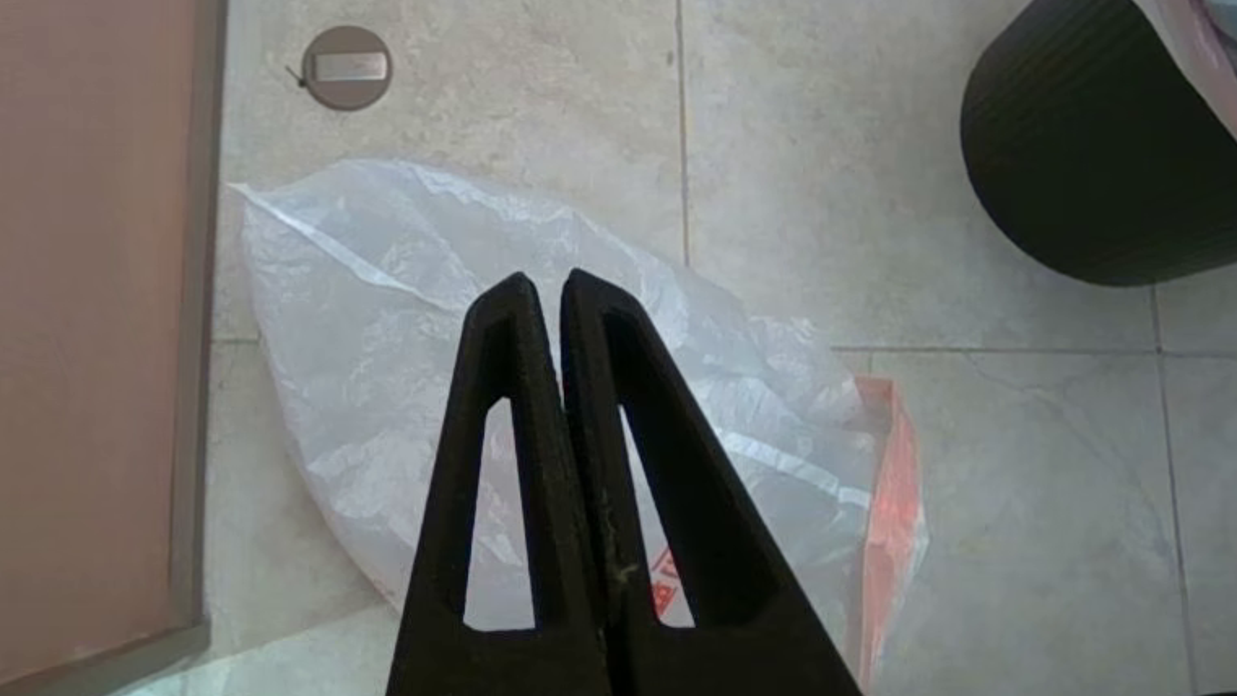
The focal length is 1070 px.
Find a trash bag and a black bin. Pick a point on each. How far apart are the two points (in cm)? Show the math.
Trash bag: pixel (381, 241), depth ≈ 53.3 cm
Black bin: pixel (1119, 184), depth ≈ 58.2 cm
Gap across the image ≈ 40.5 cm
Depth gap = 58.2 − 53.3 = 4.9 cm
Straight-line distance = √(gap across the image² + depth gap²) = √(40.5² + 4.9²) = 40.8 cm
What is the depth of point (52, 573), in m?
0.433
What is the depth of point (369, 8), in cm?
71.5
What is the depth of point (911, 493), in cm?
57.7
